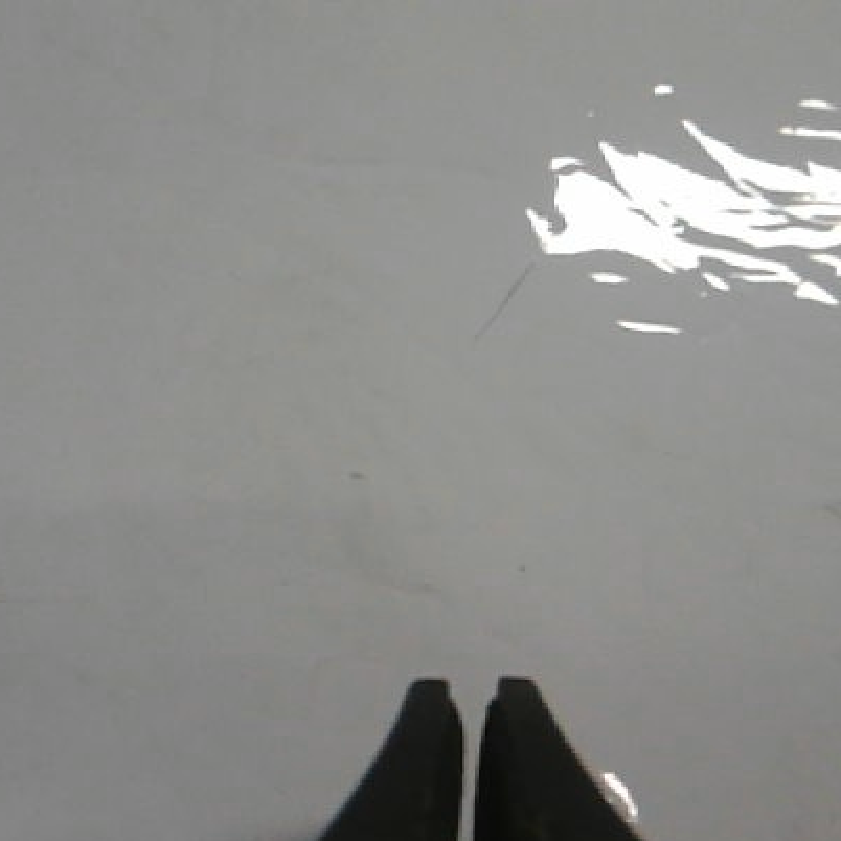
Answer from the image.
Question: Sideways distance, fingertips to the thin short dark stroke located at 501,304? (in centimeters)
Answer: Right by 0.6 centimetres

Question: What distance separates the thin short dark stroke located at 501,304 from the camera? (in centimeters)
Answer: 17.3 centimetres

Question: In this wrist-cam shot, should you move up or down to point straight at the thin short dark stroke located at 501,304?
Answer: Up

